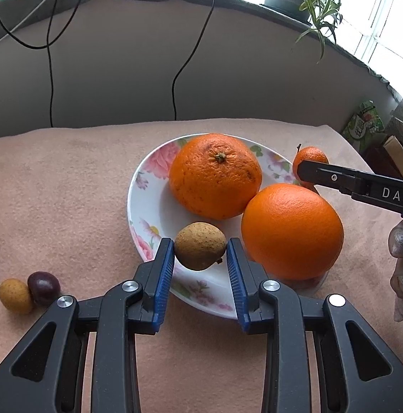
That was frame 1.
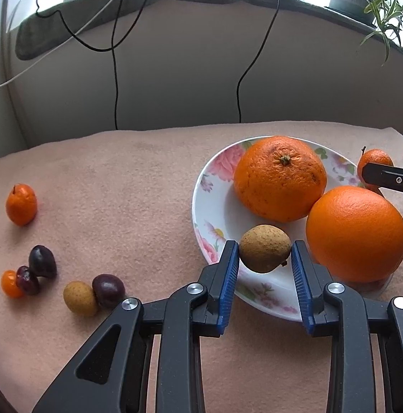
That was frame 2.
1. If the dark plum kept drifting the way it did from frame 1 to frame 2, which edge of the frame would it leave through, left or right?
right
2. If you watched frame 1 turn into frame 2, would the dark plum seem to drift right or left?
right
